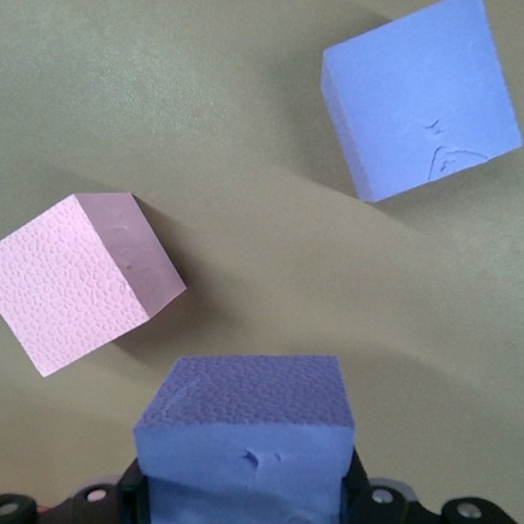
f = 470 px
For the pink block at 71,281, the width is 3.2 in.
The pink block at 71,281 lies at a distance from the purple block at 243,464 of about 4.7 in.
